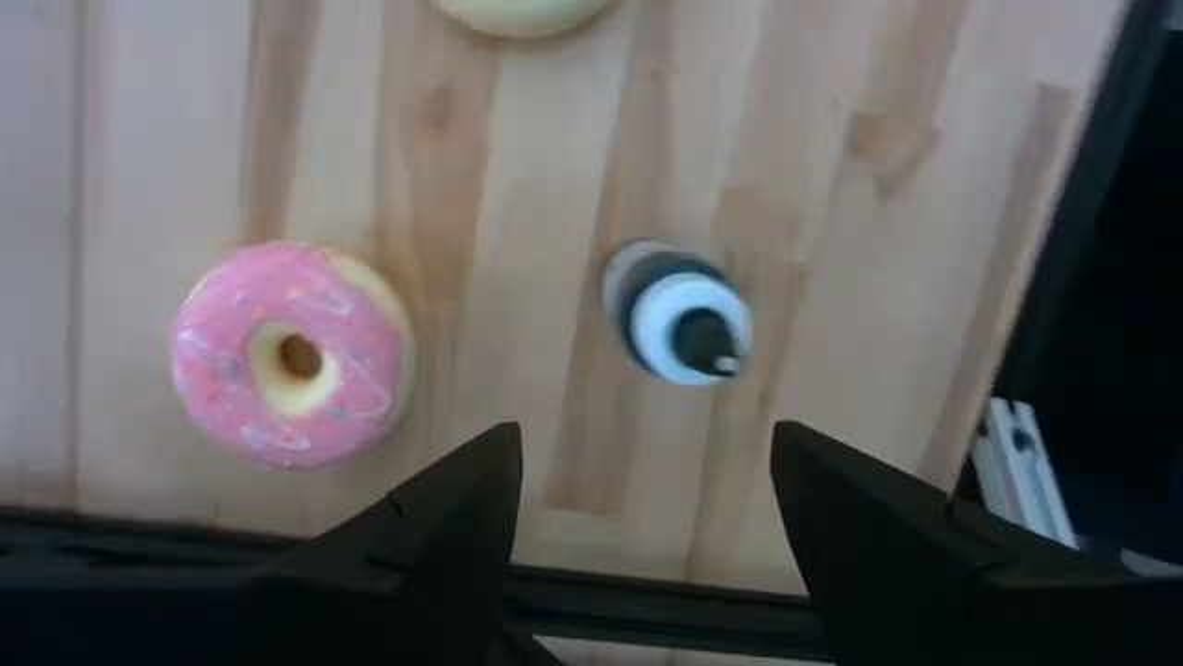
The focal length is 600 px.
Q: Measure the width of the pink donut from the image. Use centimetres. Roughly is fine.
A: The real width of the pink donut is roughly 8 cm.
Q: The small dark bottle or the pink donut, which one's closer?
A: Of the pink donut and the small dark bottle, the lower depth value goes to the small dark bottle.
